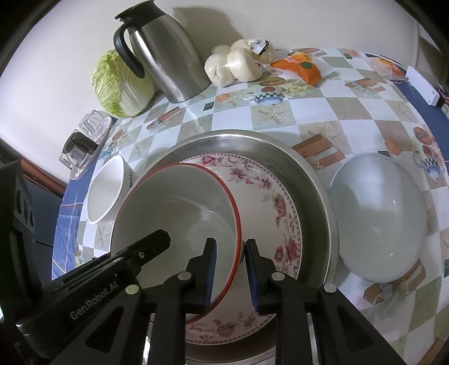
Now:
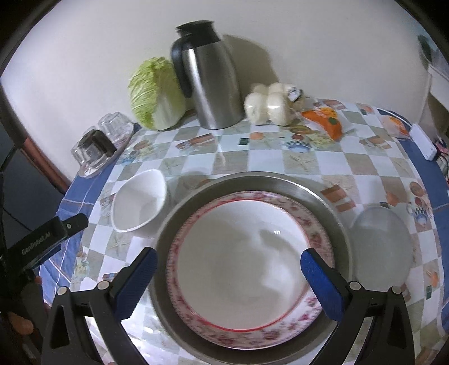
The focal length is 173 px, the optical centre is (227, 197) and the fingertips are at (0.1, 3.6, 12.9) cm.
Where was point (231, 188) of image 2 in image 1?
[181, 157]
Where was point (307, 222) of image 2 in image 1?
[266, 183]
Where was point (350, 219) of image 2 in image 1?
[332, 175]
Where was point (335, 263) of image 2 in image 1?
[305, 237]
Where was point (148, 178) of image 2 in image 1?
[112, 166]
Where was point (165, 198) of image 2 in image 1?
[123, 182]
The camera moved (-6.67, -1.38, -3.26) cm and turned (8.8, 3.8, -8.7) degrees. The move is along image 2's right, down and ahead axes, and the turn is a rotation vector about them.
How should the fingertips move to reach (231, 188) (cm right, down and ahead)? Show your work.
Same point in image 1: (181, 157)
Lens distortion: small
With the camera's turn undone = (181, 157) rotated by (-8.8, -3.8, 8.7) degrees = (174, 176)
Disparity in x = 174 - 231 = -57 px
Pixels from centre = 174 - 227 = -53 px
Depth = (focal length * move right - pixels from centre * move ahead) / disparity = (173 * (-6.67) - (-53) * (-3.26)) / (-57) = (-1153.91 - 172.78) / (-57) = -1326.69 / (-57) = 23.3 cm
Right of the camera = (x - centre x) * depth / focal length = (231 - 227) * 23.3 / 173 = 0.5 cm
Down from the camera = (y - centre y) * depth / focal length = (188 - 197) * 23.3 / 173 = -1.2 cm
Offset = (right, down, depth) - fingertips = (0.5, -1.2, 23.3) - (0.1, 3.6, 12.9) = (0.4, -4.8, 10.4) cm
Is that point where the fingertips would close? no
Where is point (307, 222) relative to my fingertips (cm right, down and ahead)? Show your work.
Same point in image 1: (266, 183)
Lens distortion: too large to triangulate
Depth by eye ≈ 18.1 cm
Right of the camera ≈ 9.1 cm
Down from the camera ≈ 2.8 cm
Offset = (right, down, depth) - fingertips = (9.1, 2.8, 18.1) - (0.1, 3.6, 12.9) = (9.0, -0.8, 5.2) cm
Is that point where the fingertips would close? no
